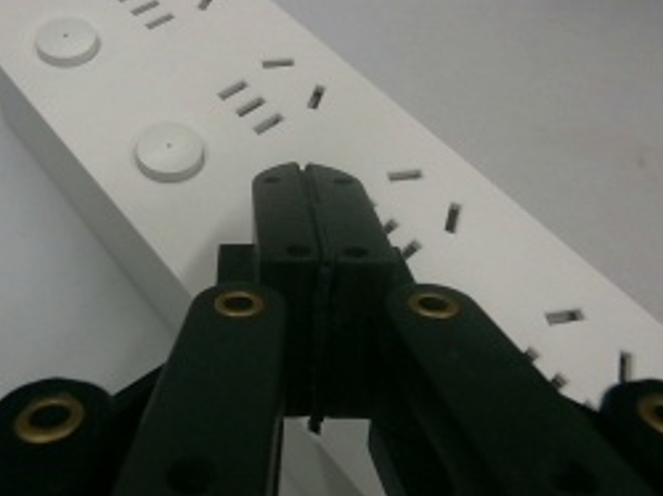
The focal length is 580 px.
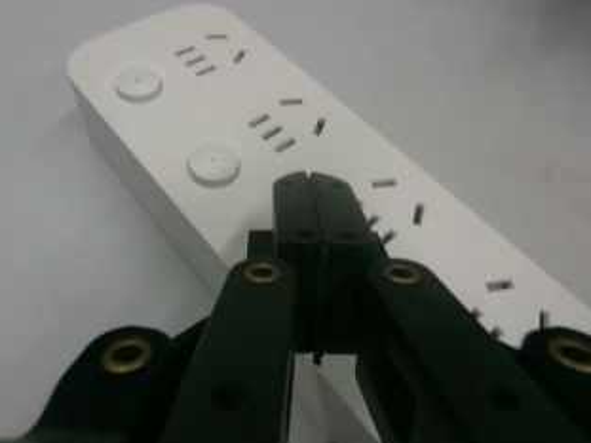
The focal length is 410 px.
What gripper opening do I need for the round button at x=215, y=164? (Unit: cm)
1.4 cm.

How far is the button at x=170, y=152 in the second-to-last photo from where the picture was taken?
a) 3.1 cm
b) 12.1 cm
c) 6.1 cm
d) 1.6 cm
b)

